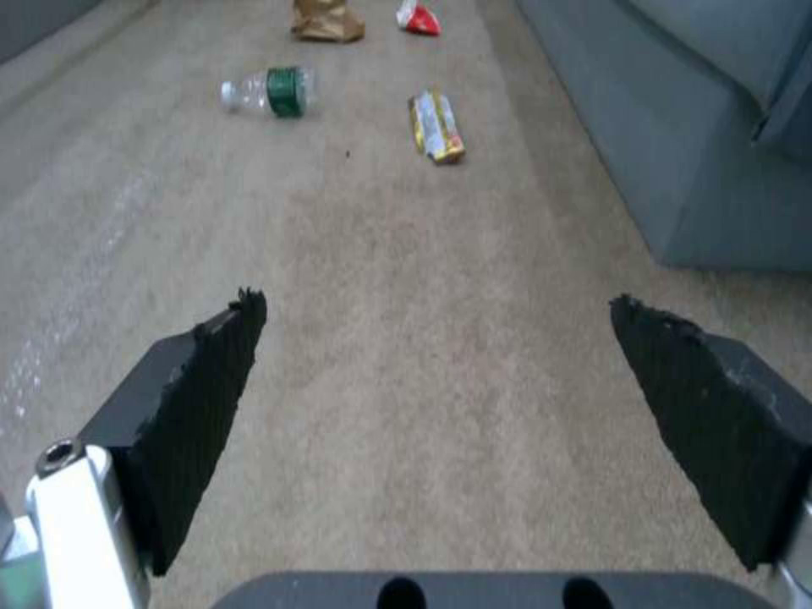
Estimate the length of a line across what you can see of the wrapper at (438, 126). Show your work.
Actual size ~ 7.2 cm
Edge pixels: (414, 134), (455, 121)
Size in the image = sqrt((455 - 414)**2 + (134 - 121)**2) = 43 px
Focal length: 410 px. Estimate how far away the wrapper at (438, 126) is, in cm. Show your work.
Depth = focal length * actual size / size in the image = 410 * 7.2 / 43 = 68.7 cm
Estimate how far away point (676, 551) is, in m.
0.33
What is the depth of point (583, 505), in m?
0.35
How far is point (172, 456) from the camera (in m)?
0.07
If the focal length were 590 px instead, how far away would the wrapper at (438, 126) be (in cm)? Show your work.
Depth = focal length * actual size / size in the image = 590 * 7.2 / 43 = 98.8 cm
